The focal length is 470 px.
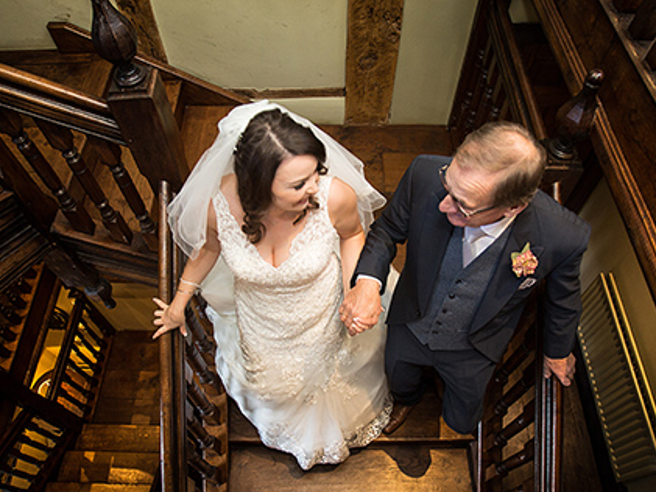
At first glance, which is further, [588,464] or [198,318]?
[588,464]

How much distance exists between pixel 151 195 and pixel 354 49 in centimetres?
181

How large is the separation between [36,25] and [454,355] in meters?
3.75

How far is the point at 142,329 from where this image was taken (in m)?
6.47

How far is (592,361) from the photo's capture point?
303 cm

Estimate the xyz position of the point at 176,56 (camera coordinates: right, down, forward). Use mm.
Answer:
(-1150, -1420, 3698)

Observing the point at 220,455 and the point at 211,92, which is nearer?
the point at 220,455

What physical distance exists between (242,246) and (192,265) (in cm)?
34

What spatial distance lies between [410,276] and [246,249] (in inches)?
27.2

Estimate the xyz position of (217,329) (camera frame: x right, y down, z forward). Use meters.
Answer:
(-0.61, 0.47, 2.55)

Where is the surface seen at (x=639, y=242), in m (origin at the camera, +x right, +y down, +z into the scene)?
(1.24, -0.01, 1.86)

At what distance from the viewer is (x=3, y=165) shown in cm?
244

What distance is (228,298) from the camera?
2.41 m

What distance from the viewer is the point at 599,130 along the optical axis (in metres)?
2.18

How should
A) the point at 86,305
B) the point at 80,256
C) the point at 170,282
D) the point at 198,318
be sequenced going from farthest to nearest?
the point at 86,305 > the point at 80,256 > the point at 198,318 > the point at 170,282

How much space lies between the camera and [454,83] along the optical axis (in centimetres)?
381

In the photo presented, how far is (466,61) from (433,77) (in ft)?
0.90

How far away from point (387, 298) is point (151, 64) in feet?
8.27

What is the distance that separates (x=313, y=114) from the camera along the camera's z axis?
159 inches

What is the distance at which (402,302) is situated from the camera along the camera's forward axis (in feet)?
6.62

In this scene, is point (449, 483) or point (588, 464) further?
point (588, 464)

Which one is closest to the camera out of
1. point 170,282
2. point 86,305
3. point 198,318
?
point 170,282

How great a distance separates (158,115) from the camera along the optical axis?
1.87 metres
